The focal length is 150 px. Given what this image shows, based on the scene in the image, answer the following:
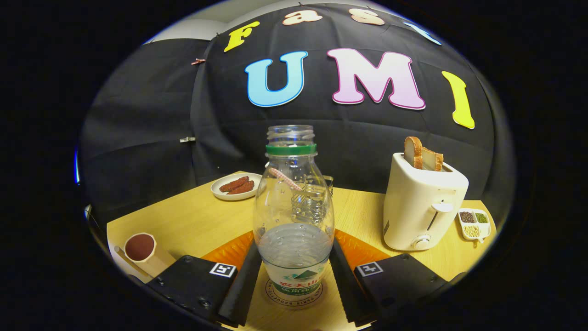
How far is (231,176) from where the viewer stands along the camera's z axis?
1.947 ft

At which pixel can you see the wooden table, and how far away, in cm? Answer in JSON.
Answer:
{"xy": [193, 216], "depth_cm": 33.3}

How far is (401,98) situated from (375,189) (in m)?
0.400

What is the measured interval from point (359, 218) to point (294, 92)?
0.550m

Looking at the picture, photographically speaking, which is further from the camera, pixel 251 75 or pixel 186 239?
pixel 251 75

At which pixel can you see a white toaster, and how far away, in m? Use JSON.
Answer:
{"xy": [422, 207], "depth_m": 0.150}

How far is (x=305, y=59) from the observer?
454 millimetres

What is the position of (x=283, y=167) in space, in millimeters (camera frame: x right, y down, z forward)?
(-9, -3, 94)

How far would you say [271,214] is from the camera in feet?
0.307

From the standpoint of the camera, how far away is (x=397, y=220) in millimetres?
189

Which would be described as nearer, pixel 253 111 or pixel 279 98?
pixel 279 98

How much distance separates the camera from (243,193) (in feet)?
1.442

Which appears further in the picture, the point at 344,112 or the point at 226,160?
the point at 226,160

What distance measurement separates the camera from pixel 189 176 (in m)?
0.867

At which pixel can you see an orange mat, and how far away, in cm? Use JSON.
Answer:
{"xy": [229, 250], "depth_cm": 9.5}

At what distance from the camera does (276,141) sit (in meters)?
0.094

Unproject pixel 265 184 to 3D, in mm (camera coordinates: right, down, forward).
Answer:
(-21, 10, 98)

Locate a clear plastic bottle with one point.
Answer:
(294,216)

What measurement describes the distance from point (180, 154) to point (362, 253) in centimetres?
110.8

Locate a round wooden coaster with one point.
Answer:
(274, 294)

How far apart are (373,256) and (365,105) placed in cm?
51.2

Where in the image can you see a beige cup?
[142,252]

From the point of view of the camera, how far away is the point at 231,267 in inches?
2.71
